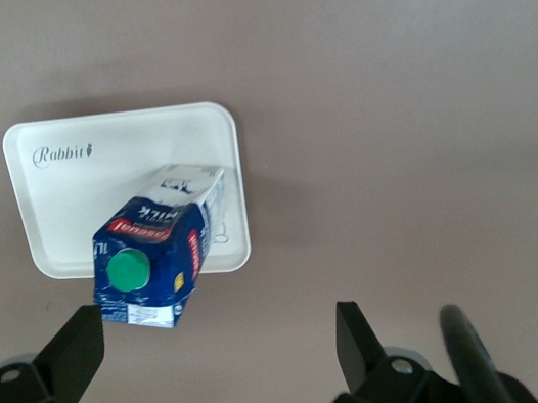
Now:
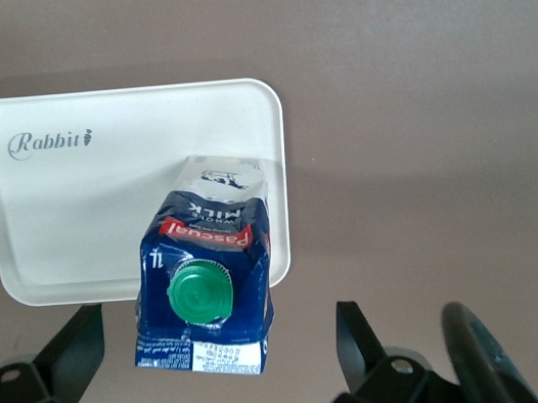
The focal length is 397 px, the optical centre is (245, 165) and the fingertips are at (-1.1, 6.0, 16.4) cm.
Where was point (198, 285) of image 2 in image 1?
[124, 266]
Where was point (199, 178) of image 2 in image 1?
[159, 186]
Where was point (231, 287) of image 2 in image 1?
[149, 268]
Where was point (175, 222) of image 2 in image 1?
[123, 221]
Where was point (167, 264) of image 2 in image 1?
[110, 251]
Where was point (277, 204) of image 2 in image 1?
[237, 203]
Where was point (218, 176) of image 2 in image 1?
[174, 183]
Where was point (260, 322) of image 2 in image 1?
[170, 292]
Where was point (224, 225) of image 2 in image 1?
[161, 223]
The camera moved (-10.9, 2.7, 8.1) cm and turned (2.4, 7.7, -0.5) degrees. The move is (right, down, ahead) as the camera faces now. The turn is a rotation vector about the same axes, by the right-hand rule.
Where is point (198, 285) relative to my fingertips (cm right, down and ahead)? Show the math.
Same point in image 1: (124, 266)
Lens distortion: small
With the camera's turn undone = (124, 266) rotated by (-2.4, -7.7, 0.5) degrees = (60, 288)
Disparity in x = 60 - 198 = -138 px
Pixels from centre = 60 - 245 = -185 px
Depth = (focal length * move right - pixels from centre * move ahead) / disparity = (397 * (-10.9) - (-185) * 8.1) / (-138) = (-4327.3 - (-1498.5)) / (-138) = -2828.8 / (-138) = 20.5 cm
Right of the camera = (x - centre x) * depth / focal length = (198 - 245) * 20.5 / 397 = -2.4 cm
Down from the camera = (y - centre y) * depth / focal length = (285 - 165) * 20.5 / 397 = 6.2 cm
From the fingertips = (right, down, depth) - fingertips = (-2.4, 6.2, 20.5) - (-1.1, 6.0, 16.4) = (-1.3, 0.2, 4.1) cm
Would closing now pinch that exact spot? no
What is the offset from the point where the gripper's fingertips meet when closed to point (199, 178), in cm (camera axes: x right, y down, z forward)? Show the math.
Same point in image 1: (159, 186)
Lens distortion: small
With the camera's turn undone = (159, 186) rotated by (-2.4, -7.7, 0.5) degrees = (100, 203)
Disparity in x = 100 - 199 = -99 px
Pixels from centre = 100 - 245 = -145 px
Depth = (focal length * move right - pixels from centre * move ahead) / disparity = (397 * (-10.9) - (-145) * 8.1) / (-99) = (-4327.3 - (-1174.5)) / (-99) = -3152.8 / (-99) = 31.8 cm
Right of the camera = (x - centre x) * depth / focal length = (199 - 245) * 31.8 / 397 = -3.7 cm
Down from the camera = (y - centre y) * depth / focal length = (178 - 165) * 31.8 / 397 = 1.0 cm
From the fingertips = (right, down, depth) - fingertips = (-3.7, 1.0, 31.8) - (-1.1, 6.0, 16.4) = (-2.6, -5.0, 15.4) cm
Would closing now pinch that exact spot? no
